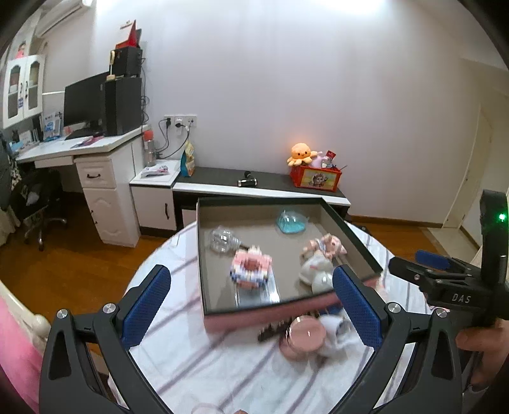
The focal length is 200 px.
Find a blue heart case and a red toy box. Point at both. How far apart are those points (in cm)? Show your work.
Blue heart case: pixel (291, 221), depth: about 40.4 cm
Red toy box: pixel (315, 178), depth: about 129.3 cm
Offset in the image plane: about 43.7 cm
Depth offset = 129.3 - 40.4 = 88.9 cm
Straight-line distance = sqrt(offset in the image plane^2 + depth offset^2) = sqrt(43.7^2 + 88.9^2) = 99.1 cm
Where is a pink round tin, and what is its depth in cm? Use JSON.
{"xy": [305, 336], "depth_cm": 18.0}
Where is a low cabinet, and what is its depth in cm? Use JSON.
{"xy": [261, 188], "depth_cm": 123.8}
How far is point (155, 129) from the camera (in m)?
1.24
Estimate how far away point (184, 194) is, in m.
1.16
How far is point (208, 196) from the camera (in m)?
1.16
